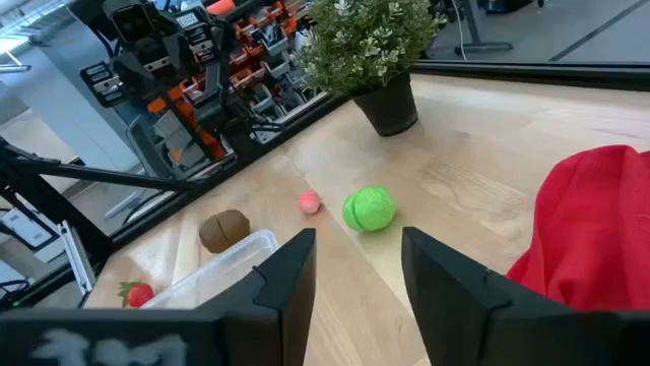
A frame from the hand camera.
which direction does the brown oval toy fruit near (224, 229) need to be dragged to reach the green ball, right or left?
A: left
B: right
Answer:
B
The brown oval toy fruit near (224, 229) stays put; if you carried the bushy potted plant there, would you move it right or left across the image?
A: right
B: left
Answer:
B
Relative to the photo, should the green ball be pushed down or up so it arrives at the bushy potted plant?
A: up
B: down
Answer:
A
To head to the bushy potted plant, should the brown oval toy fruit near (224, 229) move down or up in the image?
A: down
B: up
Answer:
B
